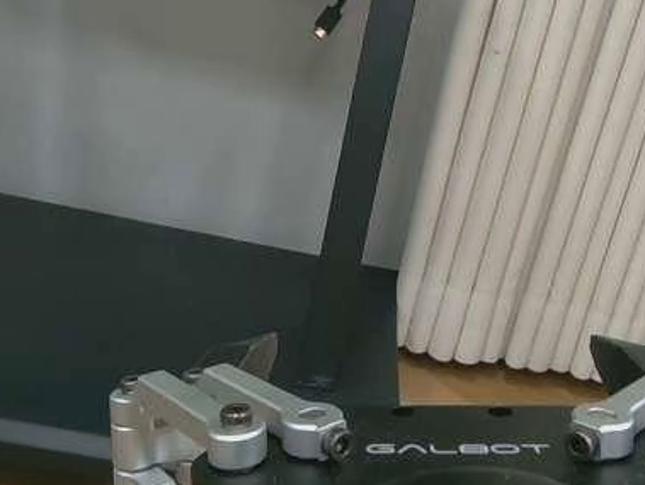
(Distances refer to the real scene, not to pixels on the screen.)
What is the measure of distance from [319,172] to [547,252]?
0.336 m

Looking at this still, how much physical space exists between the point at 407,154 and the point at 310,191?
0.492 feet

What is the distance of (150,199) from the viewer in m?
0.982

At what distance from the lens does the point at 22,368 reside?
0.643 m

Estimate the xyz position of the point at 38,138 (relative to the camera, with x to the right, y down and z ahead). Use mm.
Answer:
(-387, -144, 954)

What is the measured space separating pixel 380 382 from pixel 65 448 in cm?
29.8

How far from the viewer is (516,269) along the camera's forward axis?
0.827 meters

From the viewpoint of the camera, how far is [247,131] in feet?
3.062

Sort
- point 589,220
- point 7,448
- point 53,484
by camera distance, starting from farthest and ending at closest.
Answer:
1. point 589,220
2. point 53,484
3. point 7,448

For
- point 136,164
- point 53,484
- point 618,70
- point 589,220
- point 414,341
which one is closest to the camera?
point 53,484

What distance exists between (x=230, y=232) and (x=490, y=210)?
0.392 meters

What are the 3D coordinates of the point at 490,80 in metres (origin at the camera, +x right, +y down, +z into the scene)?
(0.195, -0.187, 0.742)

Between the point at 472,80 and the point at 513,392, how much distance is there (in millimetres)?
415

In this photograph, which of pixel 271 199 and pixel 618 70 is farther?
pixel 271 199

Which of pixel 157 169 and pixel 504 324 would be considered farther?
pixel 157 169

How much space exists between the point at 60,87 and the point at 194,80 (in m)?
0.180

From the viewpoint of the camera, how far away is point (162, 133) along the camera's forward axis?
94.2 cm

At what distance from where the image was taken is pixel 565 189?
782mm

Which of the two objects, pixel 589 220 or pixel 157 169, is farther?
pixel 157 169

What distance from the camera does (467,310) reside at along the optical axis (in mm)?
847

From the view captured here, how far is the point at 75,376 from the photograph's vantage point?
2.105ft

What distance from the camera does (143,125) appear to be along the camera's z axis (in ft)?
3.076

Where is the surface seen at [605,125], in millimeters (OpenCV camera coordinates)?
(334, -138, 747)
